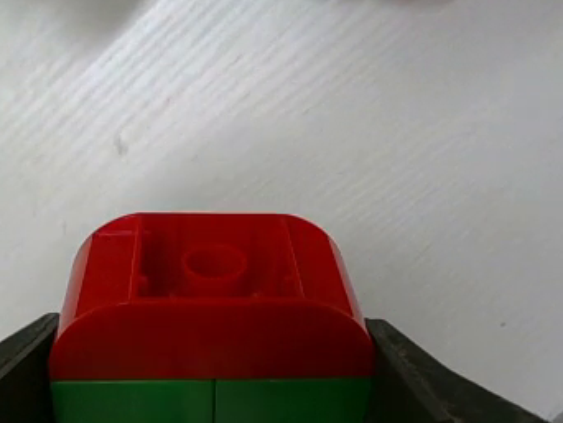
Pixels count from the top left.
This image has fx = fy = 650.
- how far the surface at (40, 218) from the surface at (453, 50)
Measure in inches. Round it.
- Looks like 7 in.
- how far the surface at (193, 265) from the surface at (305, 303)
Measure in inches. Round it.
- Looks like 1 in.
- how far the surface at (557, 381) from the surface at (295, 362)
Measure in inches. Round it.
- Looks like 8 in.
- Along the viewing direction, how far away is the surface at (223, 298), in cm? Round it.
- Close to 11 cm.
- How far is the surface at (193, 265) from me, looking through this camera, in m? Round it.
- About 0.13 m.
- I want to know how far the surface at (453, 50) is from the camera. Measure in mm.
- The surface at (453, 50) sits about 255 mm away.
